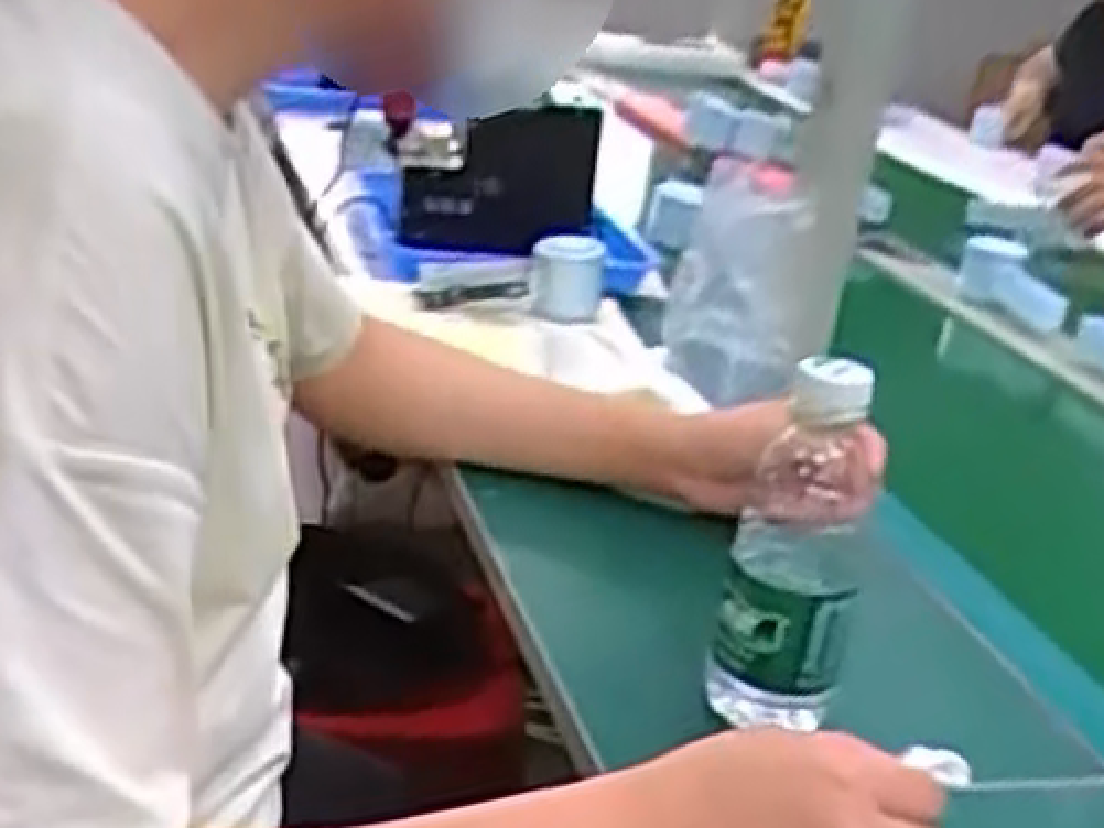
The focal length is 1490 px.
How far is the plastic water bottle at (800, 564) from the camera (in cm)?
70.5
